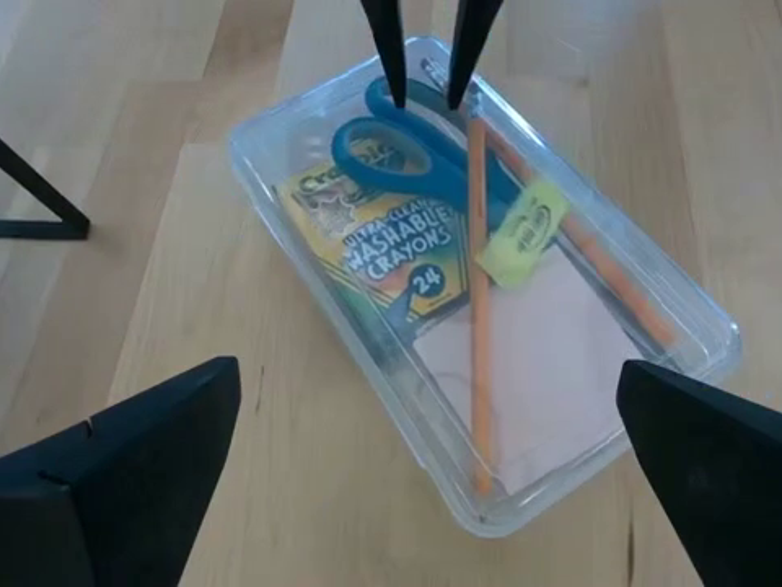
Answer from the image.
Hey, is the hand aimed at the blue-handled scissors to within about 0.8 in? No.
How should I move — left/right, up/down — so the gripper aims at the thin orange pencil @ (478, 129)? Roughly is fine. 1 in right, then 2 in up.
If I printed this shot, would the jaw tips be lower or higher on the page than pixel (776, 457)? Higher.
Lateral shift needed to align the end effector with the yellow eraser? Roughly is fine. 2 in right.
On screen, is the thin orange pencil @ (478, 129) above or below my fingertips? Above.
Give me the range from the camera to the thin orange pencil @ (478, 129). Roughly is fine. 10 in.
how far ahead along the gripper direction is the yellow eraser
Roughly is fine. 5 in.
